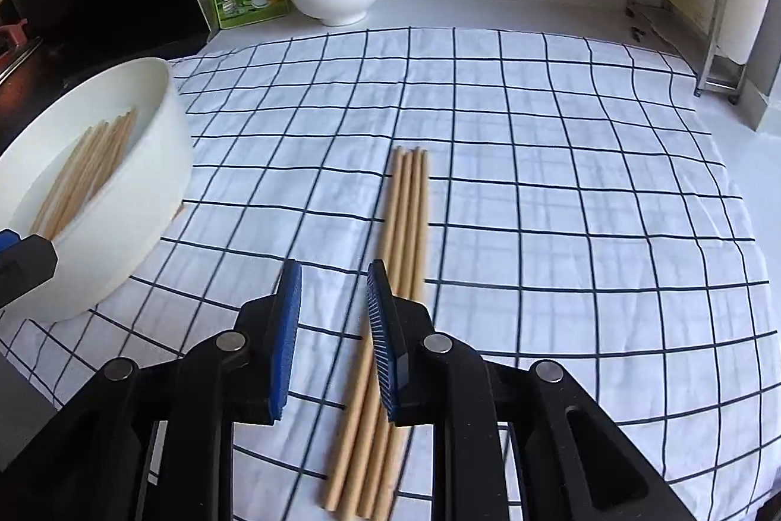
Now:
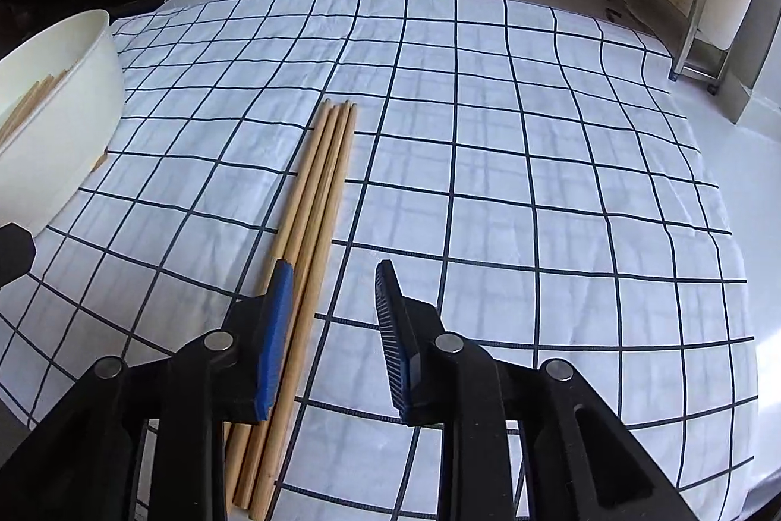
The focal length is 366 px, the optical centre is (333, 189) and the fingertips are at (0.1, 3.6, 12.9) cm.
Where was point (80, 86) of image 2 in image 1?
[159, 137]
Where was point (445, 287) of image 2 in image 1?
[522, 312]
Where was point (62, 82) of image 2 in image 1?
[136, 134]
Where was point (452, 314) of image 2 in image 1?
[530, 335]
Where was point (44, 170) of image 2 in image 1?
[129, 224]
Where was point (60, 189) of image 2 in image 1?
[144, 241]
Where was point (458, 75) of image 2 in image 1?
[511, 114]
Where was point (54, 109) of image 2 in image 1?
[138, 166]
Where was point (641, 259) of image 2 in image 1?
[679, 272]
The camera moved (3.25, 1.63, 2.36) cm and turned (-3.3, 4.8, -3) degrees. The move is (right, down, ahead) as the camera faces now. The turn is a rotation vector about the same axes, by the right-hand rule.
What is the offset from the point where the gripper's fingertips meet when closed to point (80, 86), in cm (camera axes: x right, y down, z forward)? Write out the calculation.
Same point in image 1: (159, 137)
Lens distortion: too large to triangulate
Estimated depth ≈ 19.7 cm
Right of the camera ≈ -17.1 cm
Down from the camera ≈ -6.9 cm
From the fingertips = (right, down, depth) - fingertips = (-17.1, -6.9, 19.7) - (0.1, 3.6, 12.9) = (-17.2, -10.5, 6.8) cm
Would closing now pinch that exact spot? no
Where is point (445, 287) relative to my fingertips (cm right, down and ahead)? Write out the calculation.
Same point in image 1: (522, 312)
Lens distortion: too large to triangulate
Estimated depth ≈ 15.8 cm
Right of the camera ≈ 5.1 cm
Down from the camera ≈ 4.5 cm
From the fingertips = (right, down, depth) - fingertips = (5.1, 4.5, 15.8) - (0.1, 3.6, 12.9) = (5.0, 0.9, 2.9) cm
Would closing now pinch that exact spot? no
